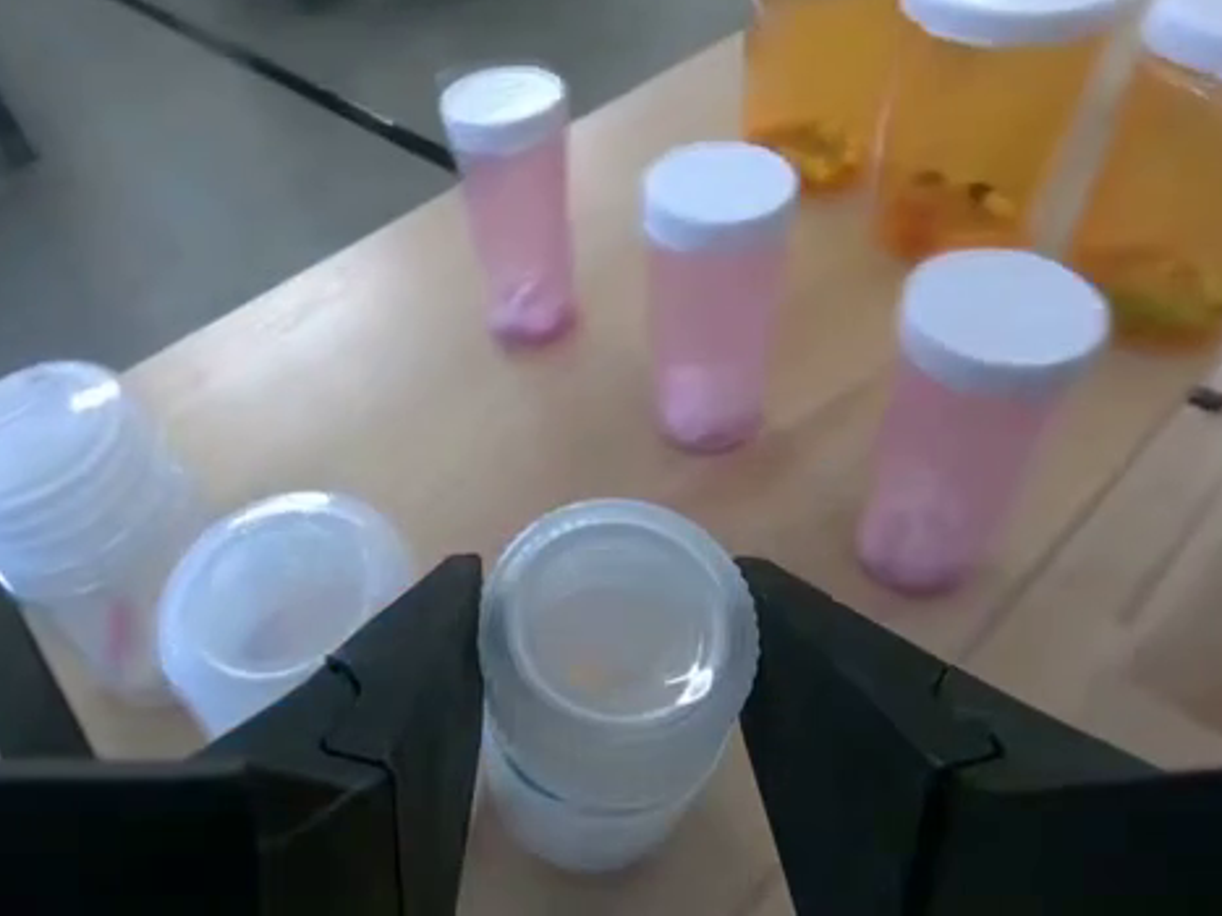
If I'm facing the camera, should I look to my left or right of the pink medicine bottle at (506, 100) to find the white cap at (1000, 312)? left
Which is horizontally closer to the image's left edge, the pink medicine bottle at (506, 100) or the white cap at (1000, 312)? the pink medicine bottle
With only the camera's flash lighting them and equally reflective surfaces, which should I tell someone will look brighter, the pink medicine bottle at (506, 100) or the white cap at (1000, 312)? the white cap
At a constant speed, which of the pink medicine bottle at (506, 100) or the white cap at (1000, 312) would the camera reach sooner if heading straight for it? the white cap
